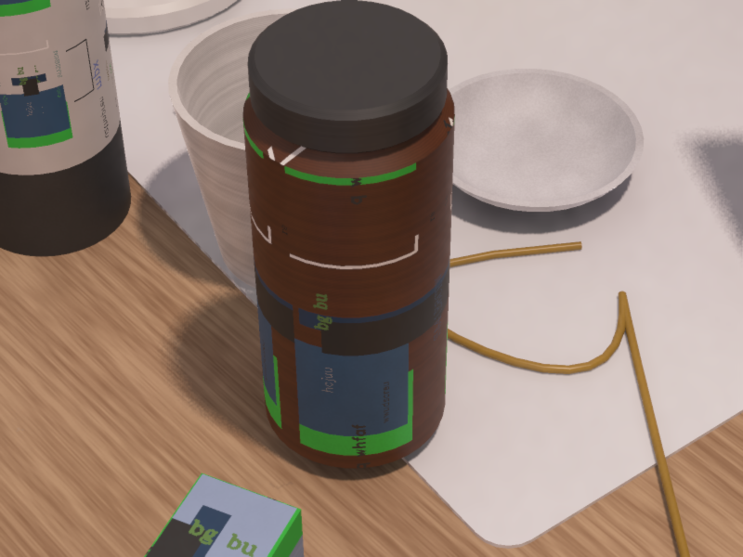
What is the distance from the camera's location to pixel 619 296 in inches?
23.65

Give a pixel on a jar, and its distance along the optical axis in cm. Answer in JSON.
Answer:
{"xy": [351, 228], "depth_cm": 46.7}

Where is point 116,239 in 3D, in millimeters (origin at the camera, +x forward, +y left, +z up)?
(631, 97, 15)

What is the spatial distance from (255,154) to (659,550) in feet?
0.594

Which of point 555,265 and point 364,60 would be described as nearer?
point 364,60

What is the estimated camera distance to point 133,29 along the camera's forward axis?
0.719 m

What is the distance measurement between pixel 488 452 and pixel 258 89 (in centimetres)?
16.2

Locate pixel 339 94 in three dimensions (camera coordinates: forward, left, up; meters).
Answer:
(0.449, 0.009, 0.050)

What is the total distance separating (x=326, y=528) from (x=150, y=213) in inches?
6.62

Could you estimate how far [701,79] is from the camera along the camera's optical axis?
0.698 meters

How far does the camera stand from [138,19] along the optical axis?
2.350 ft

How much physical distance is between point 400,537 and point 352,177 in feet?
0.436

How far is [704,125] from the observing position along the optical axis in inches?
26.60

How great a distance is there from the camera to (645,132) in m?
0.673

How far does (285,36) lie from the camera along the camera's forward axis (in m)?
0.468

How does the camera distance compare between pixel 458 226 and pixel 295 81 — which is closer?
pixel 295 81

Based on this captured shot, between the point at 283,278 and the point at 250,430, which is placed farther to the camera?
the point at 250,430

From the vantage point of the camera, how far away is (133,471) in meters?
0.548
